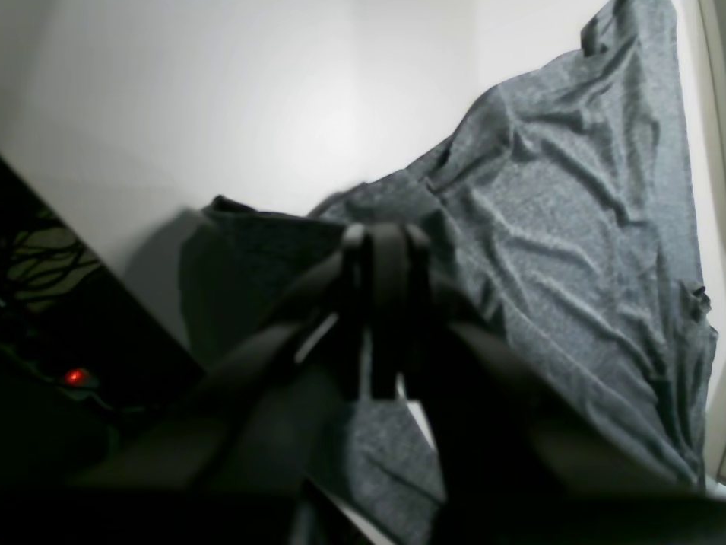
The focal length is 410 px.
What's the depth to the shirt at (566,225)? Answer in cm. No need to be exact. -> 36
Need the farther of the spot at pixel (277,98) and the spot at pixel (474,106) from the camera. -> spot at pixel (474,106)
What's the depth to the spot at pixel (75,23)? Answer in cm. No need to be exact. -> 16
